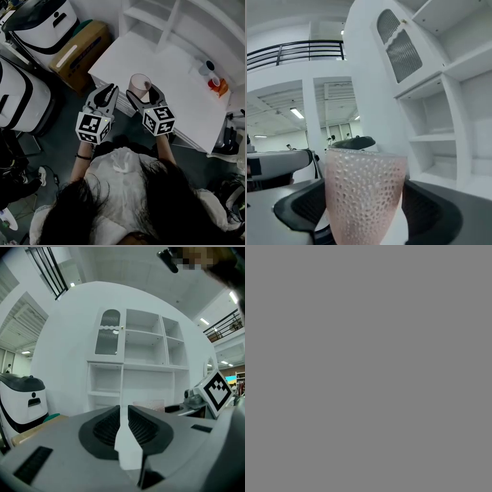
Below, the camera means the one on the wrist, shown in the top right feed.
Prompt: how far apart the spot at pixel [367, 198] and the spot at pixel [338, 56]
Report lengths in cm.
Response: 282.6 centimetres

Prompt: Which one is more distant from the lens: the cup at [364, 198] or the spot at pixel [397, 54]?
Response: The spot at pixel [397, 54]

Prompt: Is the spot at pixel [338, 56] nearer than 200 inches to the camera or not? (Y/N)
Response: Y

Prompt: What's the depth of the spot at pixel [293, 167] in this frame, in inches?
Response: 3.5 inches

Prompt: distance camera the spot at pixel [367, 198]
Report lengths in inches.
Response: 2.4 inches

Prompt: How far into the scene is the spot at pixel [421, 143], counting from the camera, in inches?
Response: 22.7 inches

